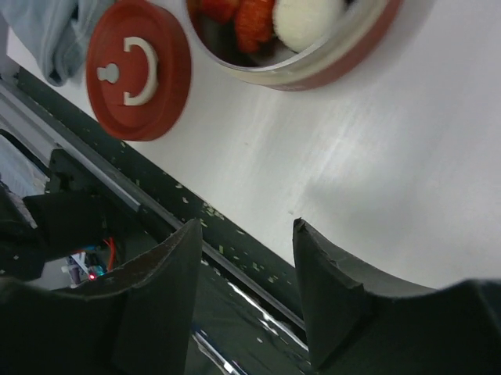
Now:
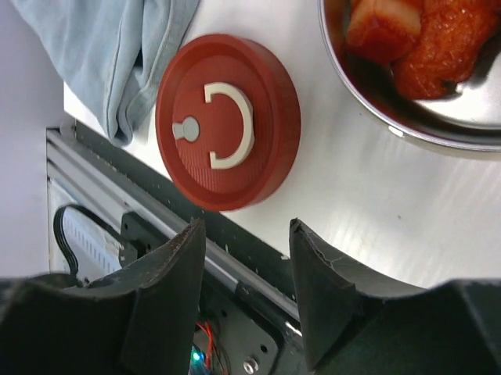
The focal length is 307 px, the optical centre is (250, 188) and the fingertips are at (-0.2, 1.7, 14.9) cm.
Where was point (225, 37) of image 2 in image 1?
[142, 1]
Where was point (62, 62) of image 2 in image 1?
[8, 6]
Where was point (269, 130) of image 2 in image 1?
[167, 75]
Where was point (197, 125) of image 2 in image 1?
[117, 70]
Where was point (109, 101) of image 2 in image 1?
[46, 43]
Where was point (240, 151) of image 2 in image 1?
[146, 91]
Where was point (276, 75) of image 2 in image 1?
[174, 33]
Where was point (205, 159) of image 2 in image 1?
[121, 98]
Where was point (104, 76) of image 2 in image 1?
[45, 21]
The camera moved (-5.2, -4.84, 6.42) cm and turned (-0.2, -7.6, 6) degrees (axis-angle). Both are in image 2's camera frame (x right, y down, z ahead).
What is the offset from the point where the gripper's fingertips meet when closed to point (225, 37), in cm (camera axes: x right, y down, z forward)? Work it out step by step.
Same point in image 1: (142, 1)
Lens distortion: small
With the camera's turn undone = (142, 1) rotated by (0.2, 7.6, -6) degrees = (168, 17)
Shift in x = 168 − 225 = -57 px
Pixels from centre = 168 − 250 = -82 px
Depth = (focal length × move right − pixels from centre × move ahead) / shift = (307 × (-5.2) − (-82) × 6.42) / (-57) = (-1596.4 − (-526.44)) / (-57) = -1069.96 / (-57) = 18.8 cm
Right of the camera ≈ -1.5 cm
Down from the camera ≈ -9.4 cm
From the fingertips = (right, down, depth) − fingertips = (-1.5, -9.4, 18.8) − (-0.2, 1.7, 14.9) = (-1.3, -11.1, 3.9) cm
Between the fingers? no
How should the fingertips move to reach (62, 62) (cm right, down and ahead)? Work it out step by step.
Same point in image 1: (8, 6)
Lens distortion: small
With the camera's turn undone = (8, 6) rotated by (0.2, 7.6, -6) degrees = (52, 43)
Shift in y = 43 − 62 = -19 px
Pixels from centre = 43 − 188 = -145 px
Depth = (focal length × move down − pixels from centre × move ahead) / shift = (307 × (-4.84) − (-145) × 6.42) / (-19) = (-1485.88 − (-930.9)) / (-19) = -554.98 / (-19) = 29.2 cm
Right of the camera ≈ -18.2 cm
Down from the camera ≈ -12.2 cm
From the fingertips = (right, down, depth) − fingertips = (-18.2, -12.2, 29.2) − (-0.2, 1.7, 14.9) = (-18.0, -13.9, 14.3) cm
Between the fingers? no
